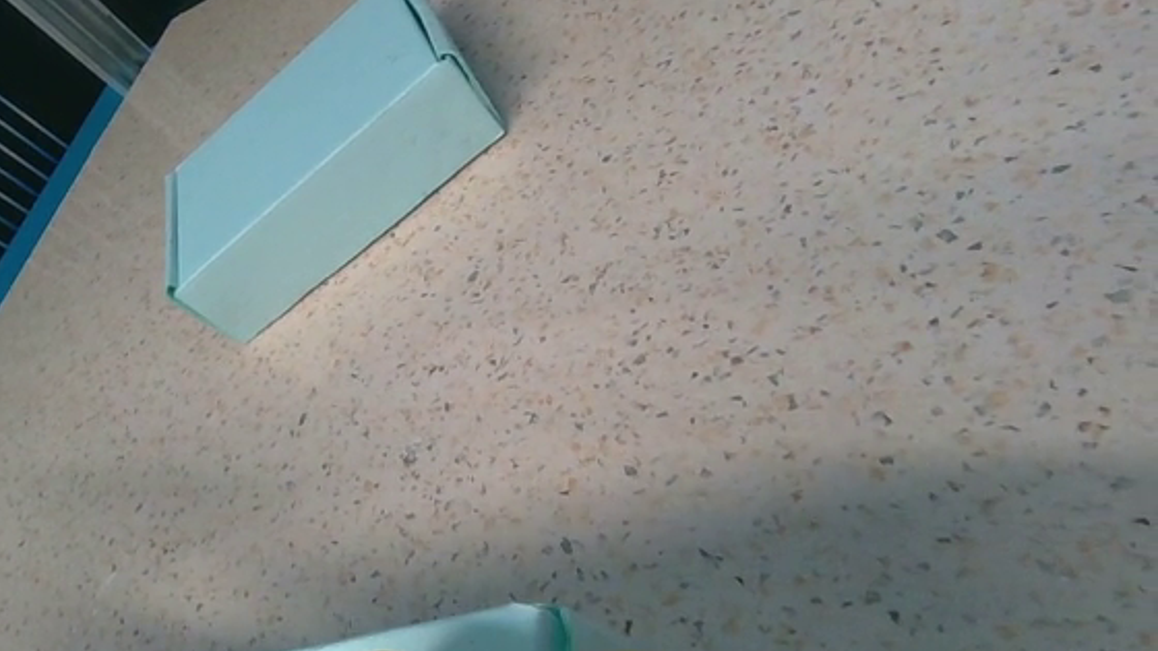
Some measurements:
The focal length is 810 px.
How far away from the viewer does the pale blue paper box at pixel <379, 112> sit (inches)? 12.1 inches or so.
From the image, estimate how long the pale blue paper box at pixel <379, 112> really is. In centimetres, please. I make the pale blue paper box at pixel <379, 112> about 15.3 centimetres.
